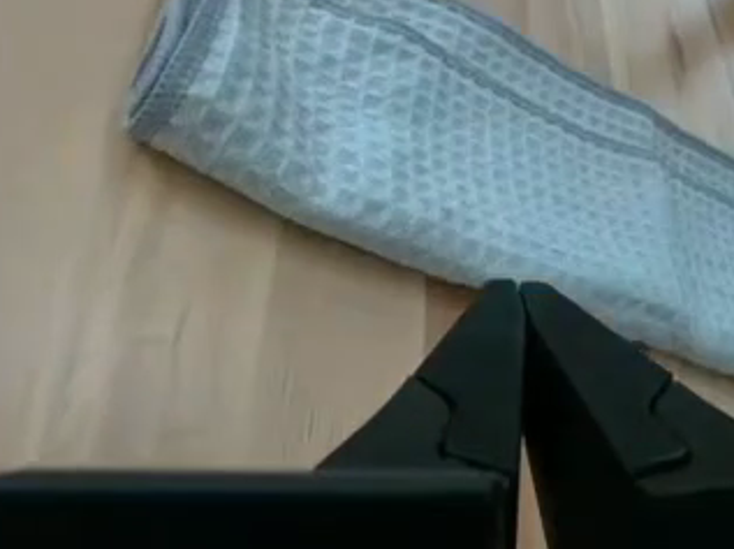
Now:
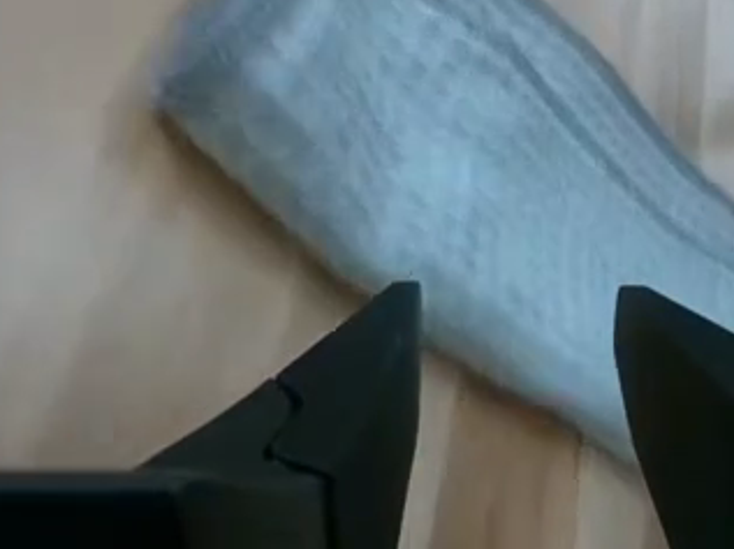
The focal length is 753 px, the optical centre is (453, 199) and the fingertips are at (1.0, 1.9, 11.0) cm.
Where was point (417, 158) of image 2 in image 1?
[340, 123]
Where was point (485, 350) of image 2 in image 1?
[435, 256]
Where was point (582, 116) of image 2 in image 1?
[478, 64]
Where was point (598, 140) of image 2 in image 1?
[497, 79]
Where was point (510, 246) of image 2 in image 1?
[435, 174]
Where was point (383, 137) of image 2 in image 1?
[307, 114]
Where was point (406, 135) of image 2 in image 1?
[326, 109]
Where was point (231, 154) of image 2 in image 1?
[195, 153]
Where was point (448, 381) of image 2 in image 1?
[415, 285]
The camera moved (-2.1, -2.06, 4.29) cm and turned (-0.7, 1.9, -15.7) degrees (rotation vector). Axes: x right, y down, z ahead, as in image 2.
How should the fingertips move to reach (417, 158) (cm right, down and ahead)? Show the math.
Same point in image 1: (340, 123)
Lens distortion: small
Without the rotation = (340, 123) rotated by (0.7, -1.9, 15.7) degrees = (341, 82)
Disparity in x = 341 - 417 = -76 px
Pixels from centre = 341 - 453 = -112 px
Depth = (focal length * move right - pixels from centre * move ahead) / disparity = (753 * (-2.1) - (-112) * 4.29) / (-76) = (-1581.3 - (-480.48)) / (-76) = -1100.82 / (-76) = 14.5 cm
Right of the camera = (x - centre x) * depth / focal length = (417 - 453) * 14.5 / 753 = -0.7 cm
Down from the camera = (y - centre y) * depth / focal length = (158 - 199) * 14.5 / 753 = -0.8 cm
Offset = (right, down, depth) - fingertips = (-0.7, -0.8, 14.5) - (1.0, 1.9, 11.0) = (-1.7, -2.7, 3.5) cm
If I closed now, would that point be between the fingertips? no
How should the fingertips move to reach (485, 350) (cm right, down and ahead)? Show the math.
Same point in image 1: (435, 256)
Lens distortion: small
Without the rotation = (435, 256) rotated by (0.7, -1.9, 15.7) degrees = (397, 237)
Disparity in y = 237 - 350 = -113 px
Pixels from centre = 237 - 199 = 38 px
Depth = (focal length * move down - pixels from centre * move ahead) / disparity = (753 * (-2.06) - 38 * 4.29) / (-113) = (-1551.18 - 163.02) / (-113) = -1714.2 / (-113) = 15.2 cm
Right of the camera = (x - centre x) * depth / focal length = (485 - 453) * 15.2 / 753 = 0.6 cm
Down from the camera = (y - centre y) * depth / focal length = (350 - 199) * 15.2 / 753 = 3.0 cm
Offset = (right, down, depth) - fingertips = (0.6, 3.0, 15.2) - (1.0, 1.9, 11.0) = (-0.4, 1.1, 4.2) cm
If I closed now, would that point be between the fingertips? no
